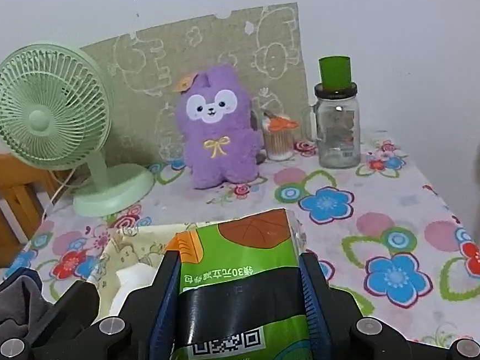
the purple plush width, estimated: 12.4 centimeters
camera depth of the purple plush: 56.7 centimeters
